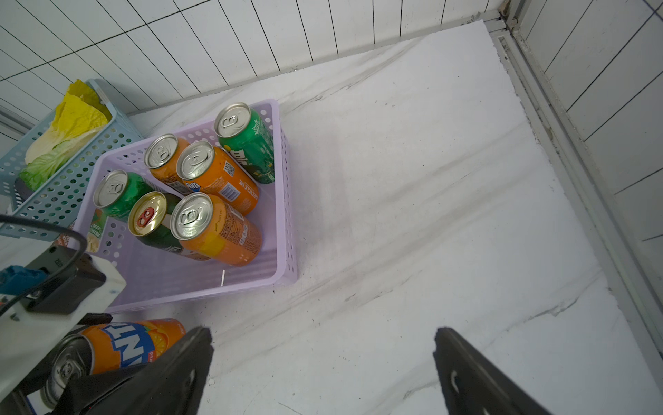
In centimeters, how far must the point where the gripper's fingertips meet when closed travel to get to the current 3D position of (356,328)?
21.2

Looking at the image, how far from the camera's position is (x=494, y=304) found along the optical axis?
0.854 ft

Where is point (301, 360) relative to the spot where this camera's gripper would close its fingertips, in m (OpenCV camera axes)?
(-0.026, 0.125, 0.190)

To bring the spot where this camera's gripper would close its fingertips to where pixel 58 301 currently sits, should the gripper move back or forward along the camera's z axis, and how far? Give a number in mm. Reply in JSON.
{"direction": "forward", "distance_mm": 76}

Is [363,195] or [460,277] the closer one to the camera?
[460,277]

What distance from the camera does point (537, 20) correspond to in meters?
0.39

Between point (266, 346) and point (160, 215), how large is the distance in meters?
0.20

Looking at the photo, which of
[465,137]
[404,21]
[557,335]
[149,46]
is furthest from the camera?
[149,46]

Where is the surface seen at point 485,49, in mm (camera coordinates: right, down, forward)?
(278, -251, 395)

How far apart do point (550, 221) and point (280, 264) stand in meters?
0.32

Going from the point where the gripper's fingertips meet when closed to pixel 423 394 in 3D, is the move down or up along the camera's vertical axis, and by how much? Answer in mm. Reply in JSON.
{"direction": "down", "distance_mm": 135}

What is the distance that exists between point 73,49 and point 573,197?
2.979 feet

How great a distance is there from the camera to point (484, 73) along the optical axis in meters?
0.38

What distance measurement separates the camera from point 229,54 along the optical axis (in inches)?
19.93

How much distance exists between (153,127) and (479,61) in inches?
26.71

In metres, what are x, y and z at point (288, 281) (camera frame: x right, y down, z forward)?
(-0.044, 0.087, 0.291)

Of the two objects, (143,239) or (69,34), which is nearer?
(143,239)

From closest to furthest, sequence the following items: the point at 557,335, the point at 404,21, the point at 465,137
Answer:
the point at 557,335 < the point at 465,137 < the point at 404,21

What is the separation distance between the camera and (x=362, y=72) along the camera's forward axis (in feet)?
1.46

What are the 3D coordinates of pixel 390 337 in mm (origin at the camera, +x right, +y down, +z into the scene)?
(79, 142, 272)

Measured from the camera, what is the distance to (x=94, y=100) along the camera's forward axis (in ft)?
1.67

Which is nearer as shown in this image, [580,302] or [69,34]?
[580,302]

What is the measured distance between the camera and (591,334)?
0.23 meters

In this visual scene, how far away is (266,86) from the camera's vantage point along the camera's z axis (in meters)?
0.50

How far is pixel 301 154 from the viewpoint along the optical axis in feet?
1.33

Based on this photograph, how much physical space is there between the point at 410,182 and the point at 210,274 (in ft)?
1.07

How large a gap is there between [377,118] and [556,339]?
1.125ft
